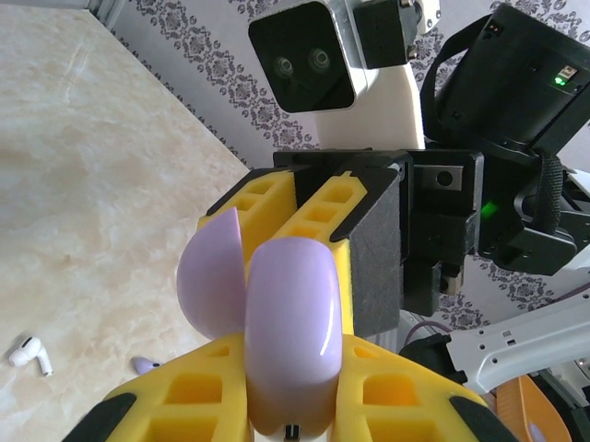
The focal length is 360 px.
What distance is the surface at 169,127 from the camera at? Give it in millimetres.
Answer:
About 583 millimetres.
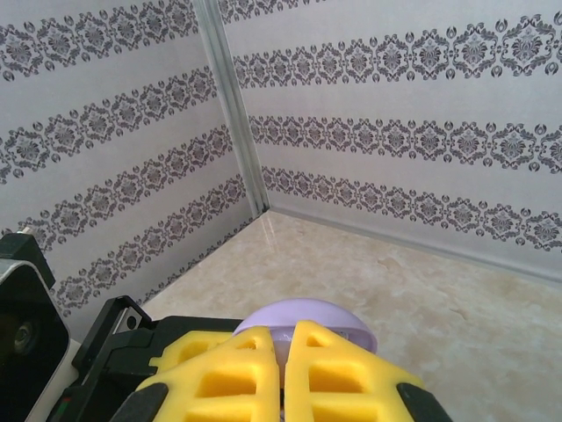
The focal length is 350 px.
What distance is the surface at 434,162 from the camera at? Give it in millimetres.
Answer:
About 589 millimetres.
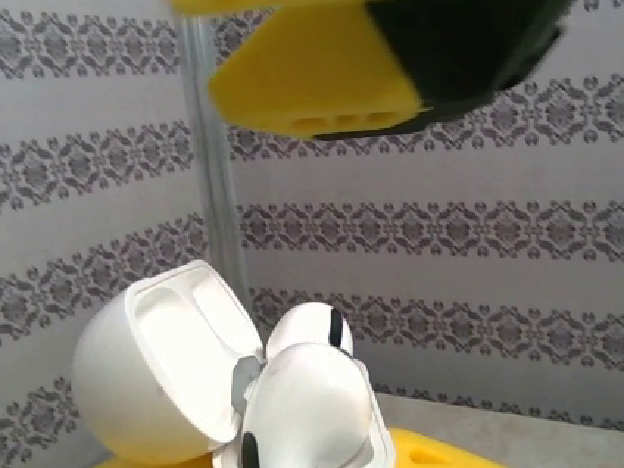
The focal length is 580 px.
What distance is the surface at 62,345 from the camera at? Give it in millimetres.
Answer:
About 658 millimetres.
